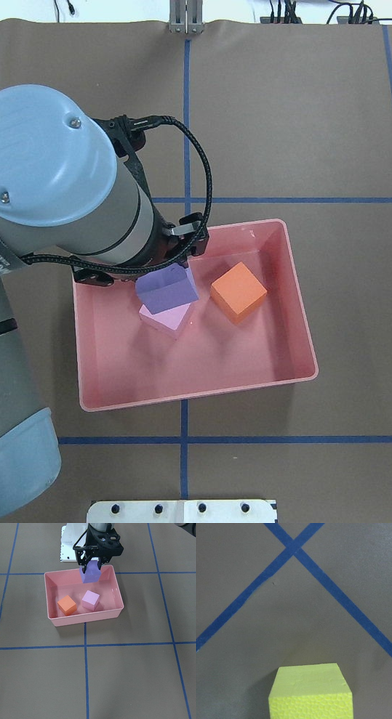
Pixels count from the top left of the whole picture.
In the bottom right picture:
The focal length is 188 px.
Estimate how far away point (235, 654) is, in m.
0.196
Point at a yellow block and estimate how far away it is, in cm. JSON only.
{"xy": [310, 692], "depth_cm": 13.8}
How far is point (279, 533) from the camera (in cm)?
18.1
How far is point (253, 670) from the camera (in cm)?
19.8
